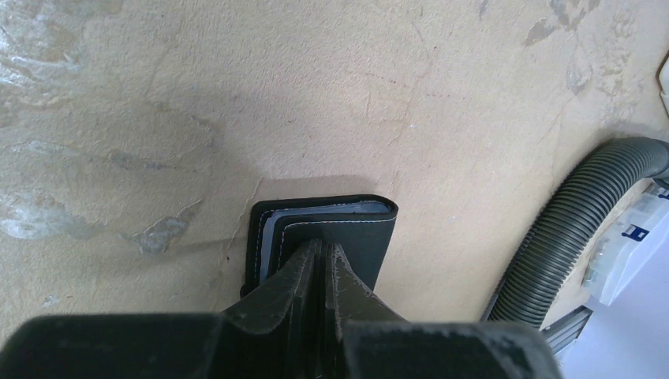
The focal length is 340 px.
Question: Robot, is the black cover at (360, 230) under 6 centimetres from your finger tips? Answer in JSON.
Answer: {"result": true}

